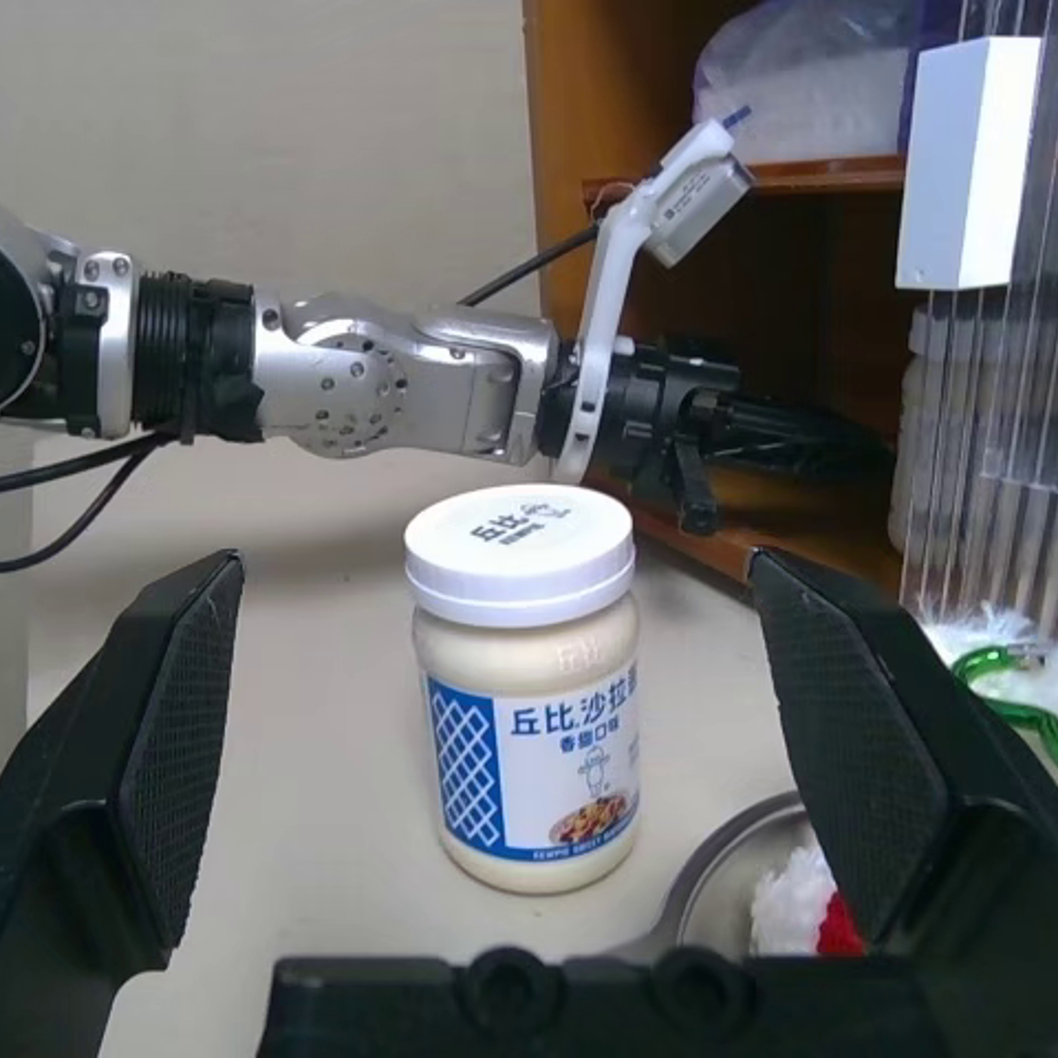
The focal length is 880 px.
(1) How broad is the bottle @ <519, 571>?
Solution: about 0.05 meters
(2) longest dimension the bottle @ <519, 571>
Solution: about 0.11 meters
